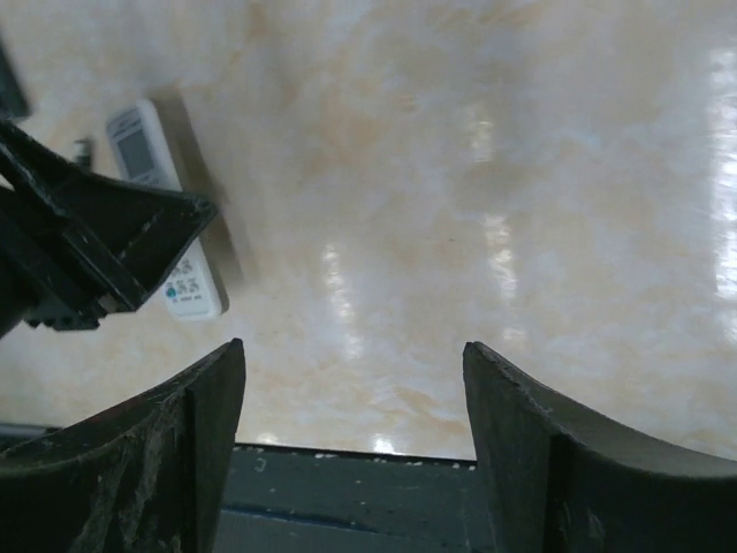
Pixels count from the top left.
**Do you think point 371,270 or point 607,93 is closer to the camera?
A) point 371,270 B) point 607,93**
B

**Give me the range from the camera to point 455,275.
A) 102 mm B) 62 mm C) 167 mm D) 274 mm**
D

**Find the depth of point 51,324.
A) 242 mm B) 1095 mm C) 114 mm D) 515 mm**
A

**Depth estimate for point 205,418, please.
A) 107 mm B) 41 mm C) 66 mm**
A

